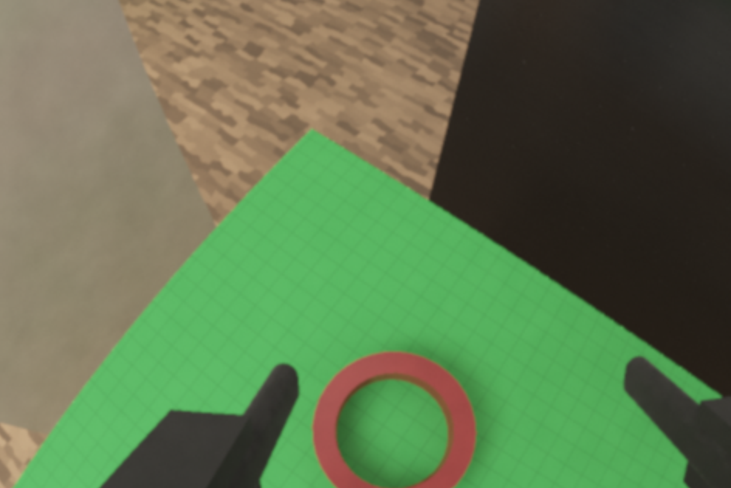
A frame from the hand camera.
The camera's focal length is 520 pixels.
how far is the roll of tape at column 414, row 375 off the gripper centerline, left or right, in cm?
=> Left 1.3 centimeters.
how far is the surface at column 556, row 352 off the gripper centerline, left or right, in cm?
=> Right 9.4 centimeters.
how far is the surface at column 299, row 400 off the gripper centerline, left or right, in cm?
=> Left 9.1 centimeters.
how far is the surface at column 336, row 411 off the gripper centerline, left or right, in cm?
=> Left 6.2 centimeters.
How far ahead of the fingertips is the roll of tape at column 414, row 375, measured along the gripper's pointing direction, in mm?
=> 186 millimeters.
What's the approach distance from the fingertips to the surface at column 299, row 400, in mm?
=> 191 millimeters.
